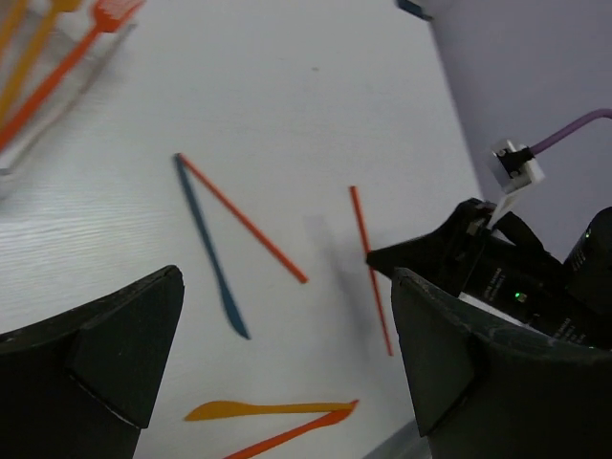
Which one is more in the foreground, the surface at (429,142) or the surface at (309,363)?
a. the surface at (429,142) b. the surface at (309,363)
b
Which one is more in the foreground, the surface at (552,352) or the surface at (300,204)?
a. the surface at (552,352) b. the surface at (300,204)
a
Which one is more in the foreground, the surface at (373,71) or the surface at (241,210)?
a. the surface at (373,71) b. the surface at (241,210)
b
